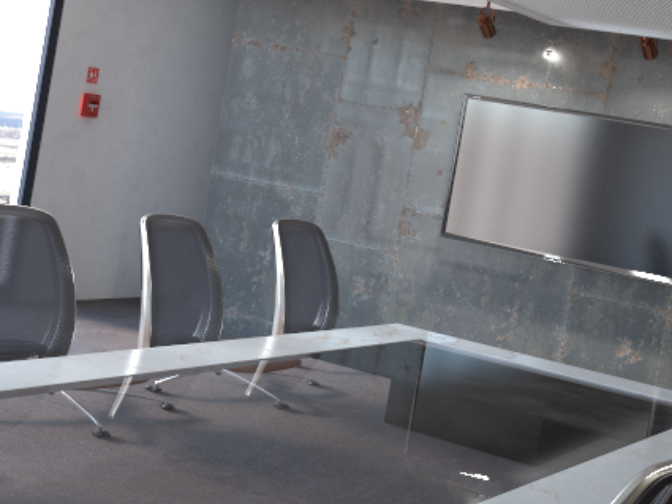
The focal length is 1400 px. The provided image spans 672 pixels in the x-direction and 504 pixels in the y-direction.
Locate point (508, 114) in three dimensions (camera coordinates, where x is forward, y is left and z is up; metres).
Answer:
(8.92, -1.11, 0.88)

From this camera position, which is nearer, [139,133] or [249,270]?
[249,270]

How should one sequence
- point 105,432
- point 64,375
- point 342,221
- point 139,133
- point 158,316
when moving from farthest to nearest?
1. point 139,133
2. point 342,221
3. point 158,316
4. point 64,375
5. point 105,432

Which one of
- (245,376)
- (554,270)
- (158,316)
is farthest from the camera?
(554,270)

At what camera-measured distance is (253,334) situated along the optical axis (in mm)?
10053

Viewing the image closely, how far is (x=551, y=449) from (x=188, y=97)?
7.30 m

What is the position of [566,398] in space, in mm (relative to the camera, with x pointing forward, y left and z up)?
(5406, -890, -565)

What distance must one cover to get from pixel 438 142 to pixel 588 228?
1.25m

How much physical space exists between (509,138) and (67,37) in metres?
3.27

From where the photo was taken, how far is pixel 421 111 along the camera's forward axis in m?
9.37

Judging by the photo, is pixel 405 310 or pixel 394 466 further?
pixel 405 310

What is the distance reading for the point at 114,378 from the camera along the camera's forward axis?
449 cm

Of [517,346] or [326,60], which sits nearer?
[517,346]

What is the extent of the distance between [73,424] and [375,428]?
0.97 meters

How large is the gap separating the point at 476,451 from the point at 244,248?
19.5 ft

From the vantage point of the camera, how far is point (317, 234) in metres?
6.63

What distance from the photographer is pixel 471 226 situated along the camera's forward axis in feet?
29.7

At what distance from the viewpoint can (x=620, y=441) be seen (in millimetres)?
4752

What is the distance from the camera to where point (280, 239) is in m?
6.34

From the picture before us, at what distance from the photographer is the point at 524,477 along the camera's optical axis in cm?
402

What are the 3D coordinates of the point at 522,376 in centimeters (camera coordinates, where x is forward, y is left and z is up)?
(575, -76, -51)

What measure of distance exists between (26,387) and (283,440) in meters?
0.77

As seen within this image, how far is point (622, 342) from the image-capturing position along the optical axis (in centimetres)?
867
